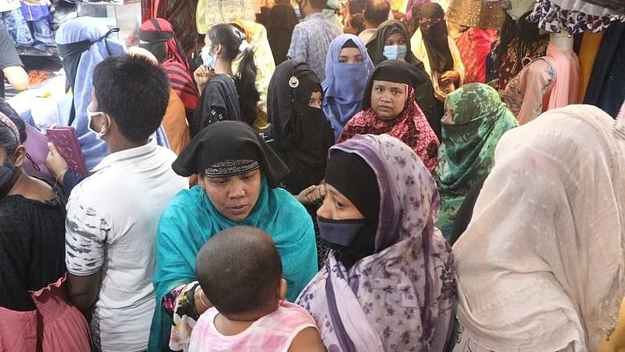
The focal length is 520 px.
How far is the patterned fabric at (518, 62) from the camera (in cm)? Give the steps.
Edge pixels: (498, 79), (548, 36)
True size: about 33.1 cm
Apparent size = sqrt((548 - 498)^2 + (79 - 36)^2) = 66 px
Depth = focal length * true size / apparent size = 520 * 33.1 / 66 = 260.8 cm
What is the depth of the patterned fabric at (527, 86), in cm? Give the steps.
Edge pixels: (501, 99), (551, 65)
True size: about 29.2 cm
Apparent size = sqrt((551 - 501)^2 + (99 - 65)^2) = 60 px
Depth = focal length * true size / apparent size = 520 * 29.2 / 60 = 253.1 cm
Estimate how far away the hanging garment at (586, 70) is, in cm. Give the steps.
Edge pixels: (600, 31), (578, 102)
True size: about 30.4 cm
Apparent size = sqrt((600 - 578)^2 + (102 - 31)^2) = 74 px
Depth = focal length * true size / apparent size = 520 * 30.4 / 74 = 213.6 cm
